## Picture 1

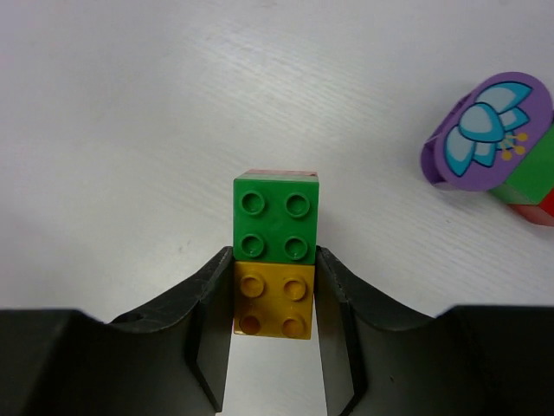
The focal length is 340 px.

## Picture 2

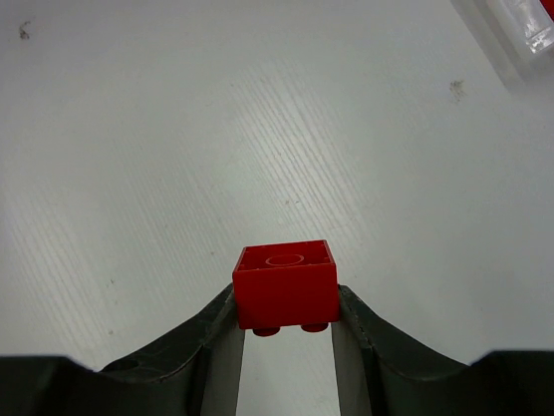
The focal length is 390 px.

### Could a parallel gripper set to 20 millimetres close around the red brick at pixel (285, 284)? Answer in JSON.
{"value": false}

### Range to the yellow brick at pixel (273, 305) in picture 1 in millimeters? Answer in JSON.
{"value_mm": 132}

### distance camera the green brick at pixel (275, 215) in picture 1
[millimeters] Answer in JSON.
{"value_mm": 127}

